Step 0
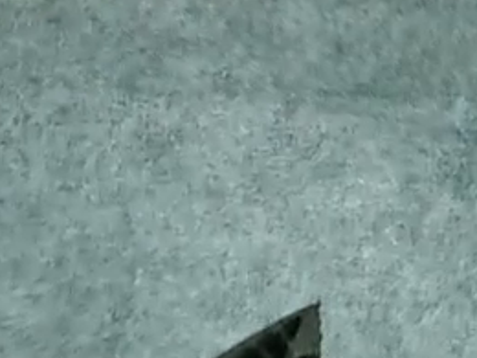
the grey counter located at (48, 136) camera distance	313 mm
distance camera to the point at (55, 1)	318 mm
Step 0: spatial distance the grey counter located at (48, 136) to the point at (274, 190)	88 mm
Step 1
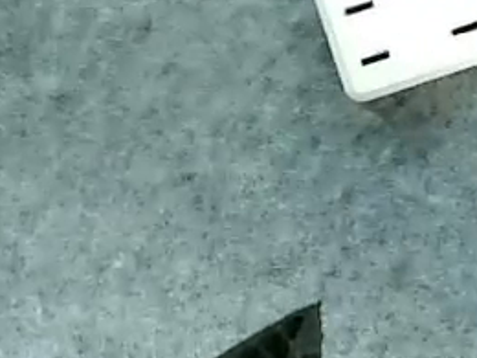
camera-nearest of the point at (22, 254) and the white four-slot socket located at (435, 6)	the white four-slot socket located at (435, 6)
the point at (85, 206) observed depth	231 mm
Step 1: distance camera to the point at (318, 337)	127 mm
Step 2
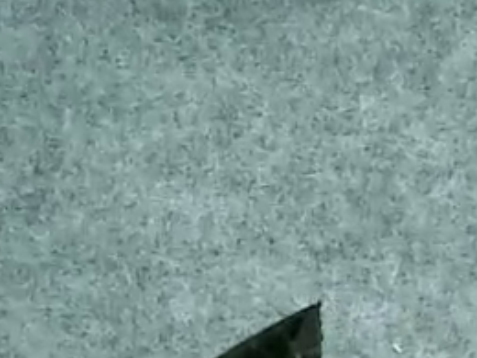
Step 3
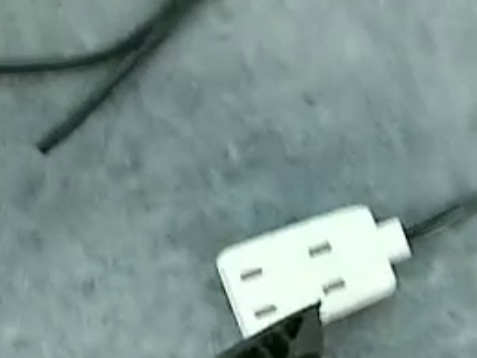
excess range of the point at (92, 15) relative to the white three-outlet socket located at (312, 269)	41 mm
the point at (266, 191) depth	268 mm
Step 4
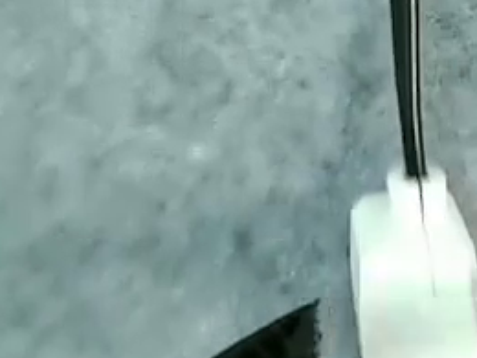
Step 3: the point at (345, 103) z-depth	265 mm
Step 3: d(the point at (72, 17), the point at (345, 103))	95 mm
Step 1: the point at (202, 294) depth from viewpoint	227 mm
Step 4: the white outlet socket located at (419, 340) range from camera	126 mm
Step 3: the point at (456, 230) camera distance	255 mm
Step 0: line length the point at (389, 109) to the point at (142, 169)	90 mm
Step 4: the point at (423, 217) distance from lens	130 mm
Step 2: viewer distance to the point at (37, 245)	241 mm
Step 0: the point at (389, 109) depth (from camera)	272 mm
